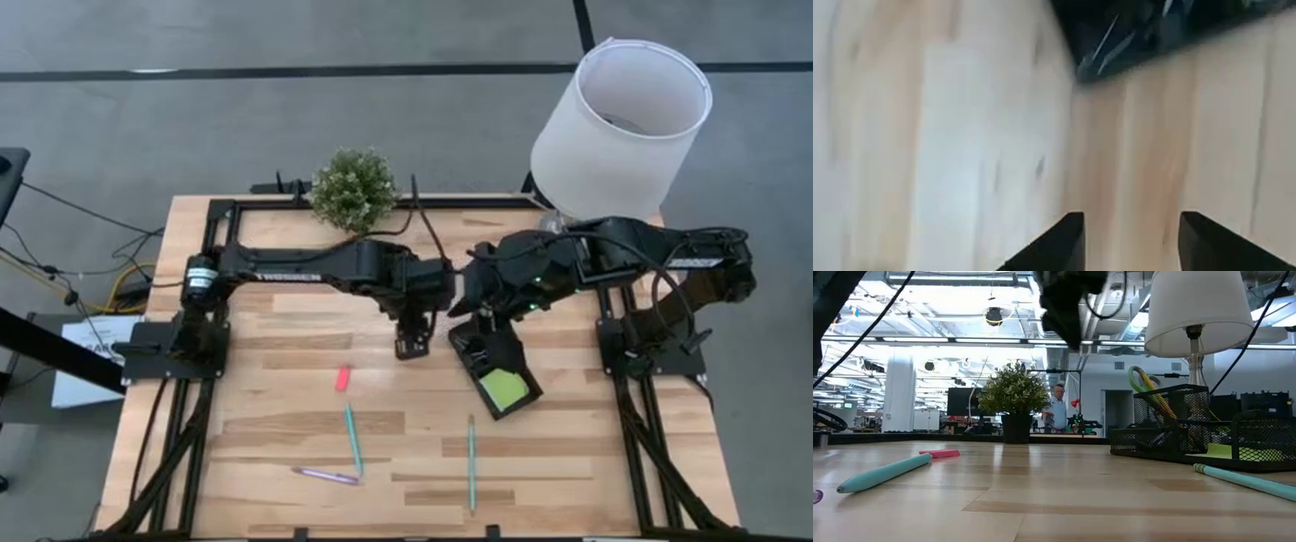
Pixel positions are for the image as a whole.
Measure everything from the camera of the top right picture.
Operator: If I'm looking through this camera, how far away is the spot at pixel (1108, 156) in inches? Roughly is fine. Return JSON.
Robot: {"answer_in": 11}
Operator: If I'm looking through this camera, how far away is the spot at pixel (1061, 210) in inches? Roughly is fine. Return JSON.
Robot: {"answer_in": 11}
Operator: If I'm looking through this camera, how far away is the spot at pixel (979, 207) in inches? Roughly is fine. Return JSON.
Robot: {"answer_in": 11}
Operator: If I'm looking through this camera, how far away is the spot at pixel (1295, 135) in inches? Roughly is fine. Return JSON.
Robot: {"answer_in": 10}
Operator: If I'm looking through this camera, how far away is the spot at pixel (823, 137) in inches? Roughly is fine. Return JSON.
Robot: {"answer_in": 11}
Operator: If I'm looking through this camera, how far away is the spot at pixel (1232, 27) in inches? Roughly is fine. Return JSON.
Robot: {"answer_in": 10}
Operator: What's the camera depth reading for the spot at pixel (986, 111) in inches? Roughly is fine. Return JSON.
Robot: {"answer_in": 11}
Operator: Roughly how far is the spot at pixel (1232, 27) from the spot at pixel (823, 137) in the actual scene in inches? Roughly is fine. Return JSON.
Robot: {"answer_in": 11}
